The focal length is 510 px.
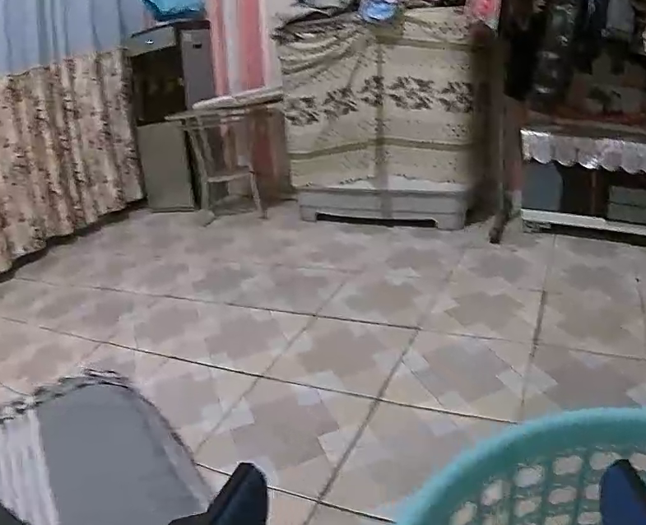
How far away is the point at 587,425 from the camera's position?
0.745 feet

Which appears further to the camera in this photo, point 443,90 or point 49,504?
point 443,90

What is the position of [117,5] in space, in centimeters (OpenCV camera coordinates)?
(-123.7, -148.3, 248.1)

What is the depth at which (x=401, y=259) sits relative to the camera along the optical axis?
1.71 m

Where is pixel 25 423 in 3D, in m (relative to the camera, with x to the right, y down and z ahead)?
(-0.229, 0.106, 0.319)

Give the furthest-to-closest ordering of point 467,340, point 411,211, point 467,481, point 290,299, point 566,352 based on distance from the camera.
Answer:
point 411,211 → point 290,299 → point 467,340 → point 566,352 → point 467,481

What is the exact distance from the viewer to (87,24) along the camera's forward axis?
2349mm

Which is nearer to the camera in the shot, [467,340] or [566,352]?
[566,352]

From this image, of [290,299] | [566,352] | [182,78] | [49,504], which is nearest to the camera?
[49,504]

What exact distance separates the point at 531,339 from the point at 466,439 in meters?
0.40

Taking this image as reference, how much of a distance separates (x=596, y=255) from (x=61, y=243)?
2.59 m

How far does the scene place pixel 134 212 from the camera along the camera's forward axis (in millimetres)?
2818

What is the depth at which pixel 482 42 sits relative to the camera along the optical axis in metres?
1.70

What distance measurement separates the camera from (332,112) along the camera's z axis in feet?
6.37

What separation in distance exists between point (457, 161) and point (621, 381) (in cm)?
107.8

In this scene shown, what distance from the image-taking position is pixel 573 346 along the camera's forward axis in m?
1.12

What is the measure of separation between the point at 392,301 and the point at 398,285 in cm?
10.1

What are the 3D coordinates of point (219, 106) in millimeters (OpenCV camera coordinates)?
(-508, -737, 2303)

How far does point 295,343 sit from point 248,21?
1.91m

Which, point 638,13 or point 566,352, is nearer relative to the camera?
point 566,352

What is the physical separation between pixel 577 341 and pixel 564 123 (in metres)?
1.02

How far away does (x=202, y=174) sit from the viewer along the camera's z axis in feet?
8.40

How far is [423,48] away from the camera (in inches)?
66.90
